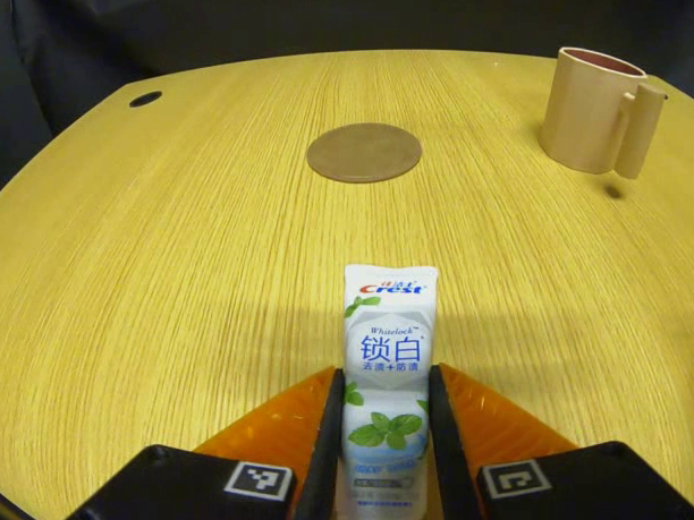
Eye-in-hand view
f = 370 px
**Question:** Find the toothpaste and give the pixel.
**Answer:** [387, 380]

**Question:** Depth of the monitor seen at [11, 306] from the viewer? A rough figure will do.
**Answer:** I'd need a view that shows the monitor, and this one doesn't.

